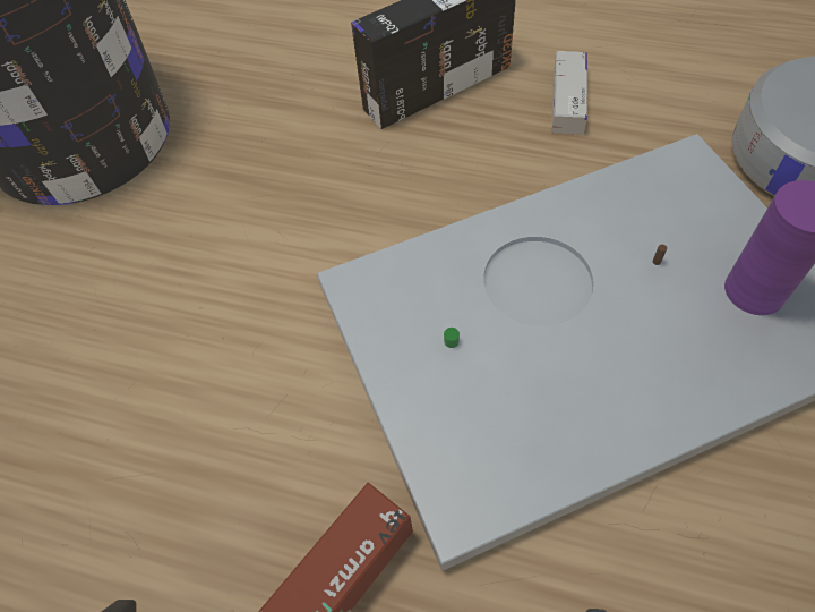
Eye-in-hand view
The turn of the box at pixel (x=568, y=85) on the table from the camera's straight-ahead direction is 13°.
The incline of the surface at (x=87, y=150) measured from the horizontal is 88°.
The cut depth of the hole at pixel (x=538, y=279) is 0.4 centimeters.
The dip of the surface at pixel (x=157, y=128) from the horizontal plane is 88°.
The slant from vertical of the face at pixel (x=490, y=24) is 0°.
